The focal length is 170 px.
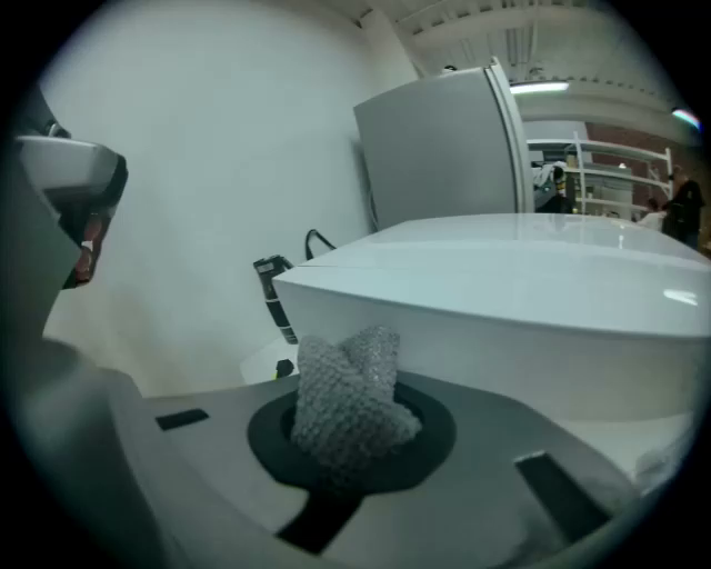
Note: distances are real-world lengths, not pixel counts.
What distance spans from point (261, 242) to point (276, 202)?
145mm

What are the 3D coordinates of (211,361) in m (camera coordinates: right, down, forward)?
(-0.412, 0.225, 0.359)

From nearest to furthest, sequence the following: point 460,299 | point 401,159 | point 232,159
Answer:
point 460,299
point 232,159
point 401,159

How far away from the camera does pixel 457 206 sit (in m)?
0.495

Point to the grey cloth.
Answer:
[347, 396]

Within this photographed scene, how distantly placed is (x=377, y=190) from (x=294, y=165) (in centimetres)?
32.6

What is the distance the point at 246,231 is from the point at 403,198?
0.547 metres

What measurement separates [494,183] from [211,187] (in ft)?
2.795

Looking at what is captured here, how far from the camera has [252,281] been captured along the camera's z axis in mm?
457

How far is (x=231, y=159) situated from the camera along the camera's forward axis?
14.42 inches

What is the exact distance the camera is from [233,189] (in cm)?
39.1

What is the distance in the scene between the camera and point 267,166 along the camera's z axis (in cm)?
45.1

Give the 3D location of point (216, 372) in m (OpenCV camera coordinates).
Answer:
(-0.410, 0.263, 0.366)

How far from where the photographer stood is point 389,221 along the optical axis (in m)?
0.640

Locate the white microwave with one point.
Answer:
(522, 300)

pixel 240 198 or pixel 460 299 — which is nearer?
pixel 460 299

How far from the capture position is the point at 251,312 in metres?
0.455

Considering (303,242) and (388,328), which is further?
(303,242)

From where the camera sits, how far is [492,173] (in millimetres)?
391
